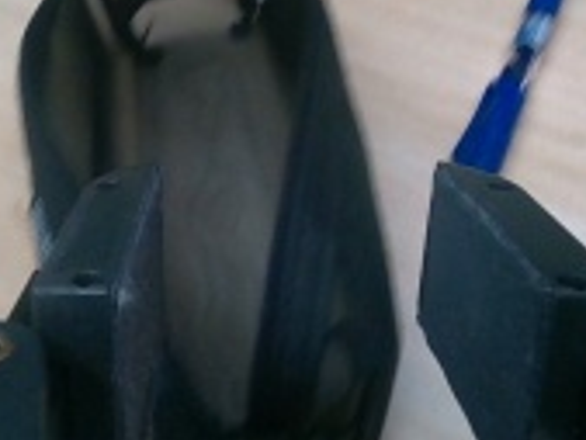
Operator: Work out how far the surface at column 407, row 206 is from the camera's viewpoint. Measure in inches. Round it. Return JSON.
Robot: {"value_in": 10}
Operator: Work out how far the surface at column 469, row 67 is from the camera's viewpoint. Measure in inches. Round it. Return JSON.
Robot: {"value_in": 11}
Operator: Work out how far the surface at column 577, row 50 is from the camera's viewpoint. Measure in inches. Round it. Return JSON.
Robot: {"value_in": 11}
Operator: Work out how far the surface at column 528, row 382 is from the camera's viewpoint. Measure in inches. Round it. Return JSON.
Robot: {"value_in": 3}
Operator: Work out how far the surface at column 161, row 143 is from the camera's viewpoint. Measure in inches. Round it. Return JSON.
Robot: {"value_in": 11}
Operator: Work out how far the surface at column 487, row 185 is from the camera's viewpoint. Measure in inches. Round it. Return JSON.
Robot: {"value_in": 4}
